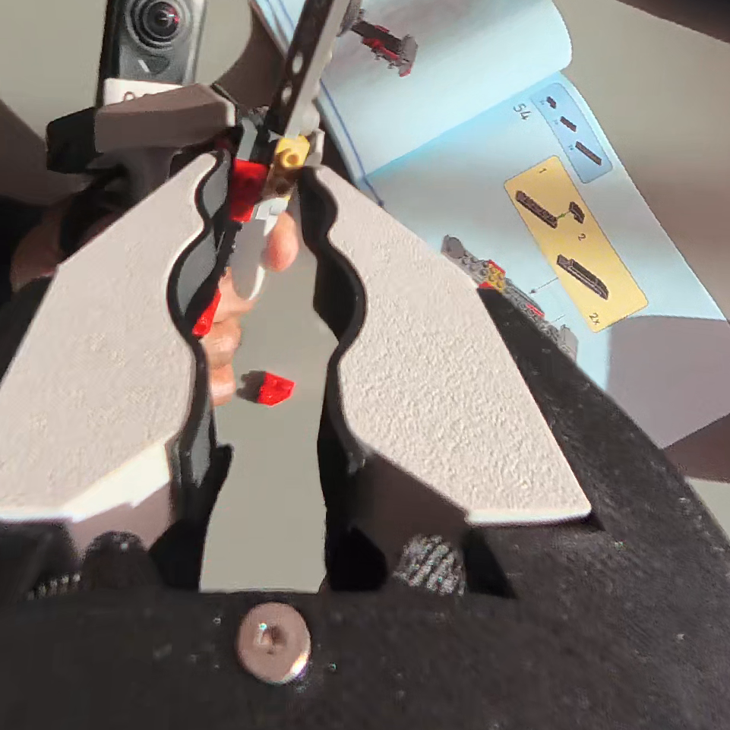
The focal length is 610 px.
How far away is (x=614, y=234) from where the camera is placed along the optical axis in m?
0.332

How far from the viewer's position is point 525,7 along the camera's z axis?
29.0 cm

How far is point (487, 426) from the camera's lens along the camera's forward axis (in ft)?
0.265

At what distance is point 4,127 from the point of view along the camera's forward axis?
1.037 ft

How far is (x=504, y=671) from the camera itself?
59 mm

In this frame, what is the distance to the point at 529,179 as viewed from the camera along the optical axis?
32.5cm
